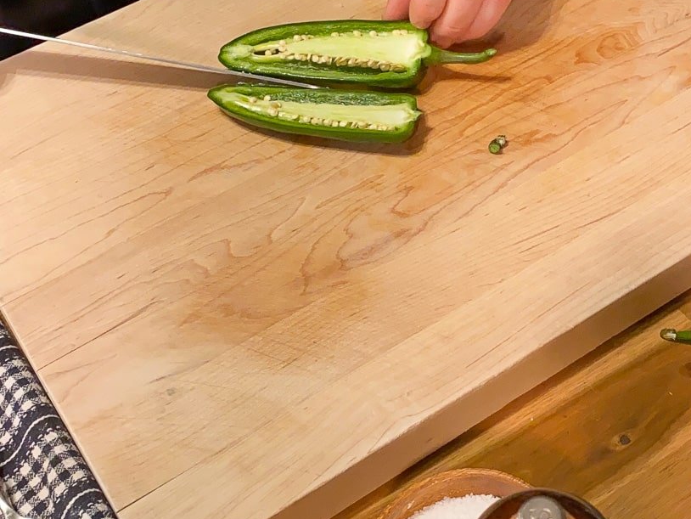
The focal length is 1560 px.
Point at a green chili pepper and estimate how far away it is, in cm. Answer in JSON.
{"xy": [343, 53], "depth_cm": 75.6}
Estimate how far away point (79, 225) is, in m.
0.698
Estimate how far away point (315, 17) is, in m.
0.779
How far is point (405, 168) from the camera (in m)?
0.713
